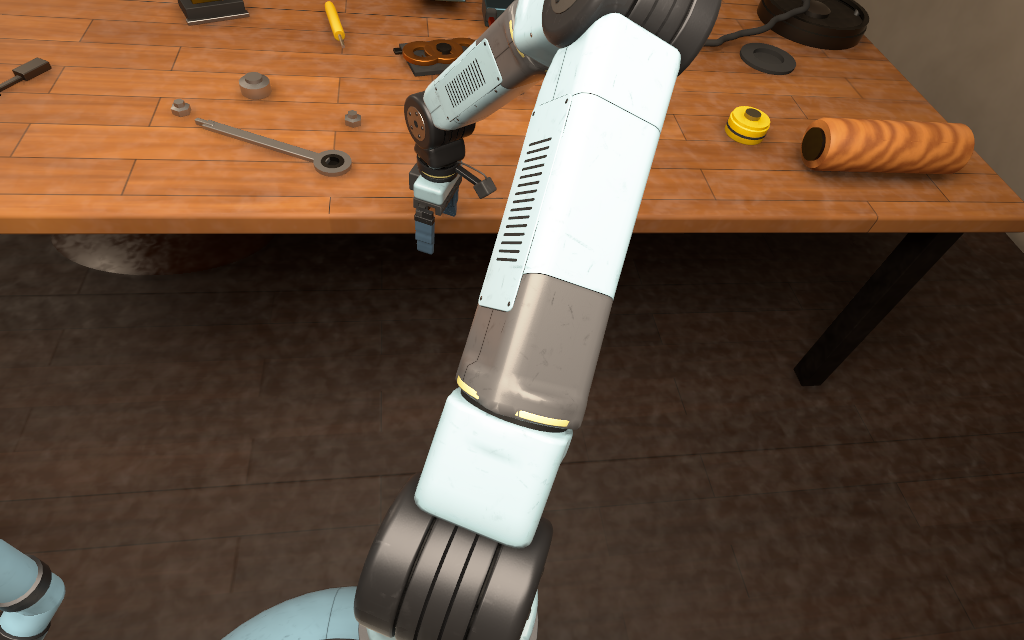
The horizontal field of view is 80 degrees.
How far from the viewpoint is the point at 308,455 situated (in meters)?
1.619

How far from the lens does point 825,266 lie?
233.5cm

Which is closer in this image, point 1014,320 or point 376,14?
point 376,14

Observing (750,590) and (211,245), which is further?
(211,245)

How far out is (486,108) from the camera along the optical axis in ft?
2.508

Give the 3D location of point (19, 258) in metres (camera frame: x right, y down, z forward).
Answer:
(-1.536, -0.192, 1.909)

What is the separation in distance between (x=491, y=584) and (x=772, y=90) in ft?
4.922

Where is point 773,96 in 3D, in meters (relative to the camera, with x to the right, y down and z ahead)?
(0.653, -0.558, 1.529)

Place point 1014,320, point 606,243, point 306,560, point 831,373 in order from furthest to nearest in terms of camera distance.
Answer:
point 1014,320
point 831,373
point 306,560
point 606,243

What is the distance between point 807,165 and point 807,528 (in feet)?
3.179

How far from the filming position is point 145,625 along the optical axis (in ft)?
4.374

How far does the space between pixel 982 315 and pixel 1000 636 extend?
120.8 cm

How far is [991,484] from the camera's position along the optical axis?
71.40 inches

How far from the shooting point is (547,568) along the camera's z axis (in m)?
1.510

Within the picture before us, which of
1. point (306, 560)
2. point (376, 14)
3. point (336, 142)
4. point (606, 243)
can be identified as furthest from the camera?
point (376, 14)

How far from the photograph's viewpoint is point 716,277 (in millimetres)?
2226

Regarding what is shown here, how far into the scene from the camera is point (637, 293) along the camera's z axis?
212.9cm

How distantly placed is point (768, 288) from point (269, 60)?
5.793 feet

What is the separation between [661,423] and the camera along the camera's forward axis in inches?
71.27

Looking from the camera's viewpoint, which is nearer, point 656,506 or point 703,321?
point 656,506

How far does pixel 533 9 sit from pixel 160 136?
89.5 cm

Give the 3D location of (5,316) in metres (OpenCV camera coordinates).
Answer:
(-1.468, -0.010, 1.774)

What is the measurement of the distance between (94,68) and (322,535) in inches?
45.08
